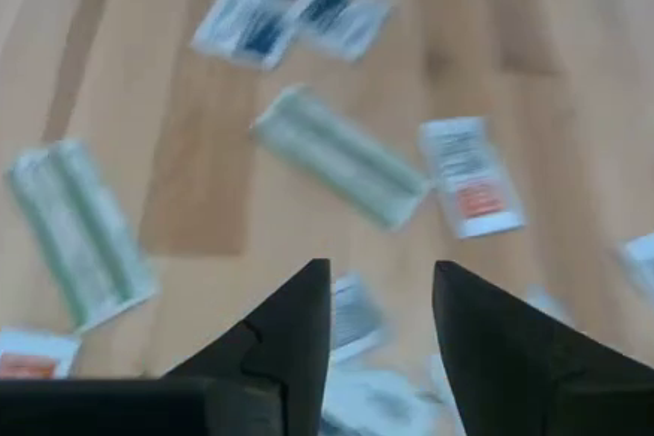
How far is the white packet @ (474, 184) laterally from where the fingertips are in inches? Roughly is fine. 2 in to the right.
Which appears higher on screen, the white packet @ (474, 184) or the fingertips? The white packet @ (474, 184).
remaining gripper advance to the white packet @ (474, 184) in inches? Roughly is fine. 5 in.
